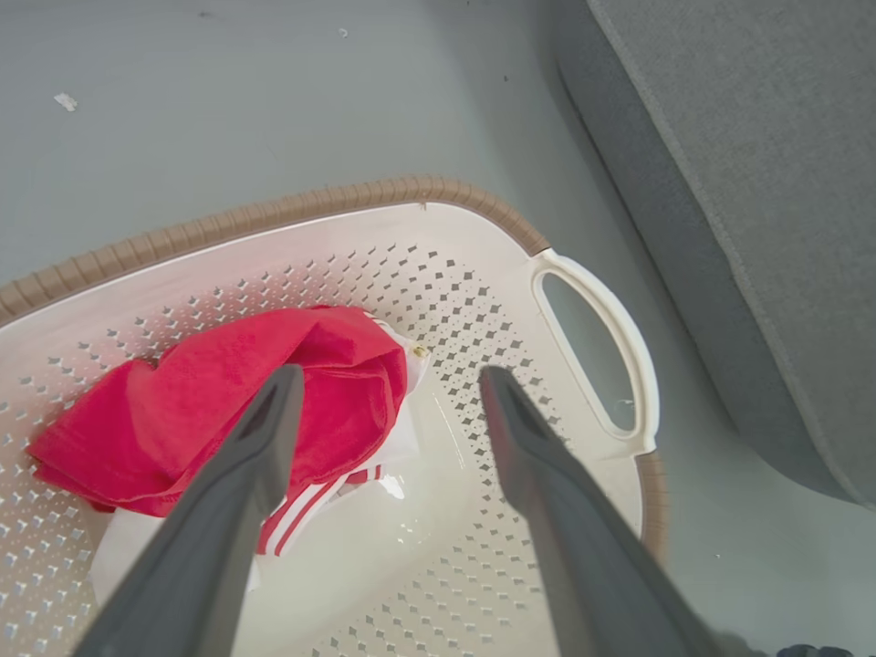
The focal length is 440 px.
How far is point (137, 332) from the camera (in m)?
0.194
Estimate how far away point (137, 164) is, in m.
0.310
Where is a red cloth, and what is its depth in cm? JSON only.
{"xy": [123, 450], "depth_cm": 19.5}
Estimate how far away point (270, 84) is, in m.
0.371
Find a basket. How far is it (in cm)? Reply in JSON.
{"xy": [407, 576], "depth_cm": 28.1}
